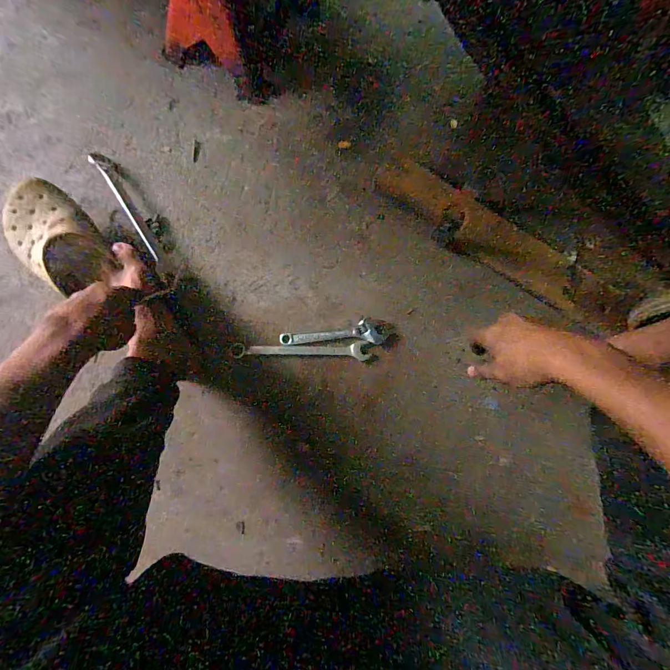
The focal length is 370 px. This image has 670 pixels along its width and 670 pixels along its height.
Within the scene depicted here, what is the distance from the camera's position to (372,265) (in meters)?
0.53

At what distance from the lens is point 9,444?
0.25 metres

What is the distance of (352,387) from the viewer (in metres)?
0.52

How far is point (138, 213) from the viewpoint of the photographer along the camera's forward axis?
1.826ft

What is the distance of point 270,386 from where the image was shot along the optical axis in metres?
0.54

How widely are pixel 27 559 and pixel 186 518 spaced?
29.9cm

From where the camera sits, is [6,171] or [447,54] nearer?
[447,54]

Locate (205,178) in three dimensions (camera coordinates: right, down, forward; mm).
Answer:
(-203, -246, 574)

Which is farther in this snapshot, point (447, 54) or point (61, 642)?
point (447, 54)

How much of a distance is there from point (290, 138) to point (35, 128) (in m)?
0.43

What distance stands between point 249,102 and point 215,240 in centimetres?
22.4

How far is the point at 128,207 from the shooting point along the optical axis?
554 mm

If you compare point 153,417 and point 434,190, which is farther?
point 434,190

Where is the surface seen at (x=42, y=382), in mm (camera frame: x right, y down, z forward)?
(-220, 36, 275)

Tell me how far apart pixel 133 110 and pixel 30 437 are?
0.57 meters

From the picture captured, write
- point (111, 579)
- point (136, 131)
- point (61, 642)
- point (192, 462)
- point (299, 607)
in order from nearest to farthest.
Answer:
point (61, 642)
point (111, 579)
point (299, 607)
point (192, 462)
point (136, 131)

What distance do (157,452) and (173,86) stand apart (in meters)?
0.57

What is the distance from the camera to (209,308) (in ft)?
1.74

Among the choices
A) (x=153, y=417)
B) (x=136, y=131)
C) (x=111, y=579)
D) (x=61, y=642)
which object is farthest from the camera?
(x=136, y=131)

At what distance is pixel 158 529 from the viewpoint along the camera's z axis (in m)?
0.51

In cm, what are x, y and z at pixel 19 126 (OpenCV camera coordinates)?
(-52.7, -34.8, 61.0)

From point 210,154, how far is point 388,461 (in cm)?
53.2

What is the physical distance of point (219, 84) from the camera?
57.4 cm
